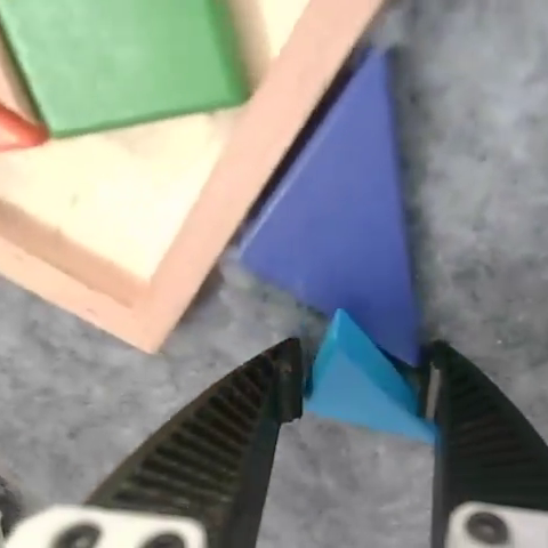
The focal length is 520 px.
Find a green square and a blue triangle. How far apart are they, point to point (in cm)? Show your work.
Green square: pixel (102, 63), depth ≈ 9.1 cm
Blue triangle: pixel (325, 240), depth ≈ 10.9 cm
Gap across the image ≈ 4.9 cm
Depth gap = 10.9 - 9.1 = 1.8 cm
Straight-line distance = √(gap across the image² + depth gap²) = √(4.9² + 1.8²) = 5.2 cm
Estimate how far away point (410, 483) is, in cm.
14.4
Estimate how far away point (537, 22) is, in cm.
8.7
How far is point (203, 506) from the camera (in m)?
0.08
